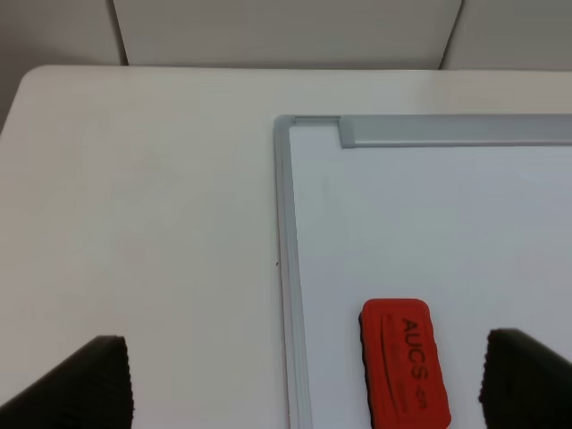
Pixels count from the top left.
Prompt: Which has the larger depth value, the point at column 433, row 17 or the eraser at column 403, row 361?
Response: The point at column 433, row 17.

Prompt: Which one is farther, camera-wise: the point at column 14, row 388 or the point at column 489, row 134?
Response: The point at column 489, row 134.

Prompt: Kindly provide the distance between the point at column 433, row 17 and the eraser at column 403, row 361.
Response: 0.411 m.

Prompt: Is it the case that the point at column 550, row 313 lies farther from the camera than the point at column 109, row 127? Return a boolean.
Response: False

